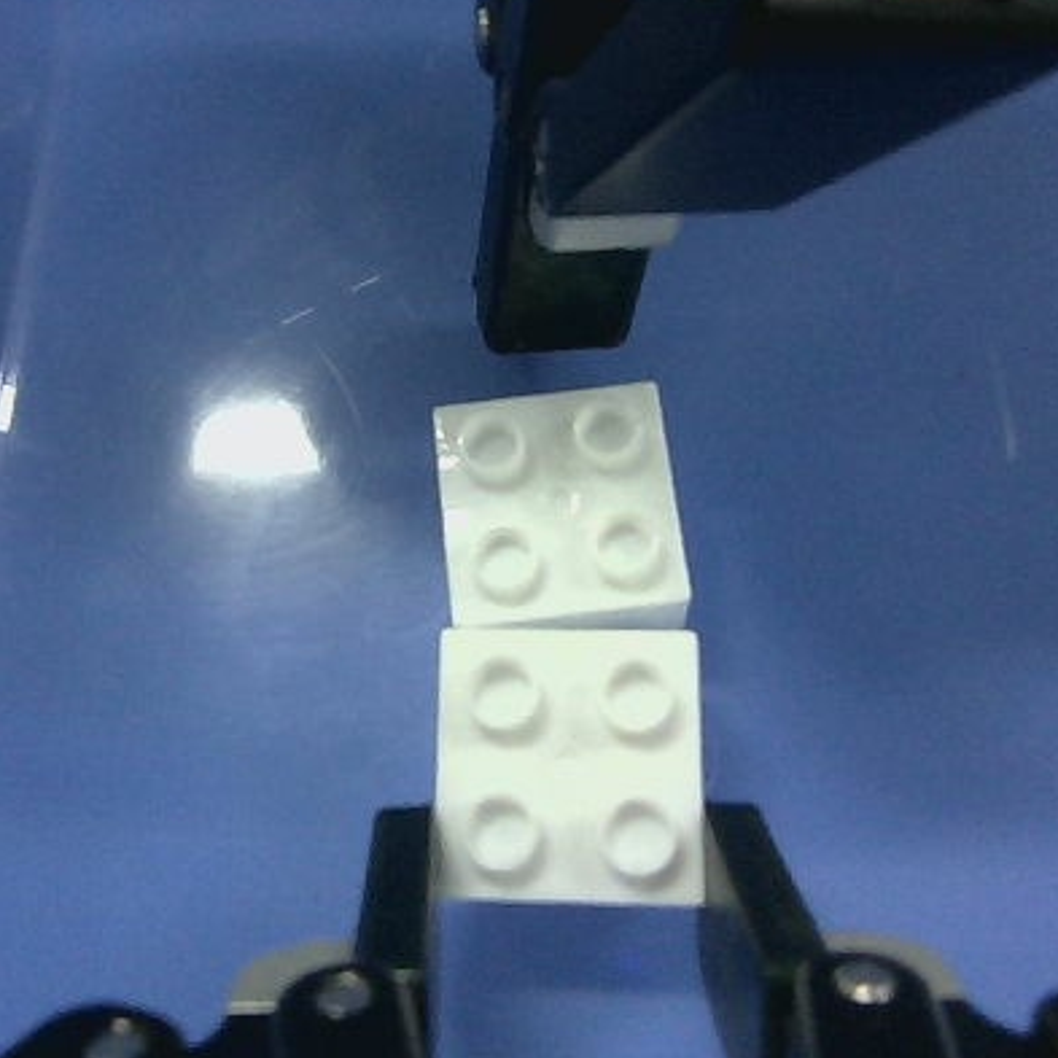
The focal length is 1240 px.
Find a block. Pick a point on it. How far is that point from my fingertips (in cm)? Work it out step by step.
Where the fingertips would meet: at (568, 893), depth ≈ 16.0 cm
Block: at (566, 798), depth ≈ 14.9 cm
Forward = object depth - fingertip depth = 14.9 - 16.0 = -1.1 cm
Right of the fingertips ≈ -0.1 cm
Down from the fingertips ≈ -1.5 cm
Distance = √(forward² + right² + down²) = √((-1.1)² + (-0.1)² + (-1.5)²) = 1.9 cm
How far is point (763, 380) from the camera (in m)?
0.19
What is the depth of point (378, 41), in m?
0.22
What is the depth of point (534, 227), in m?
0.16
